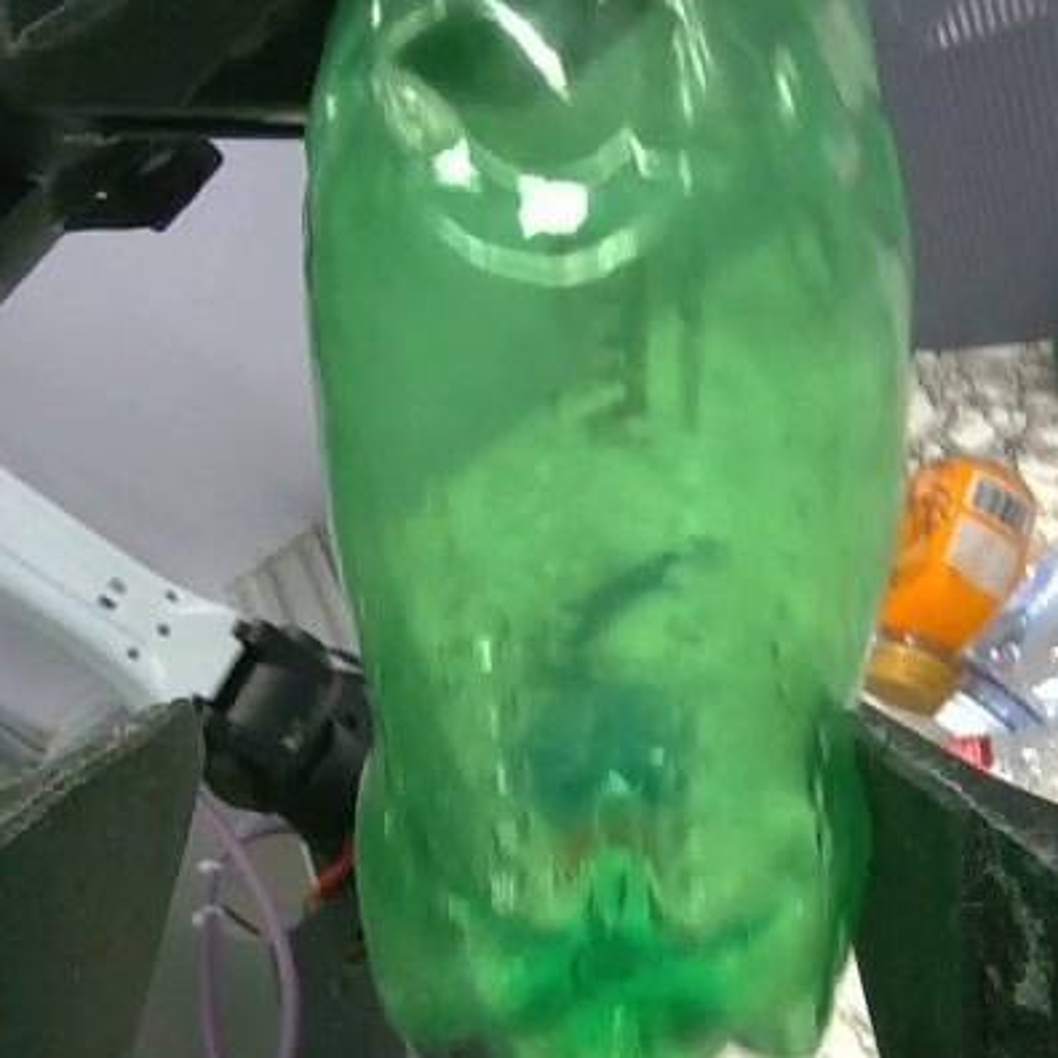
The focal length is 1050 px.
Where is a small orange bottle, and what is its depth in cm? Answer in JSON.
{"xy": [971, 516], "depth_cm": 48.0}
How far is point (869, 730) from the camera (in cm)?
12.5
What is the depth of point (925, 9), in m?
0.469
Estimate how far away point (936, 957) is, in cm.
10.2
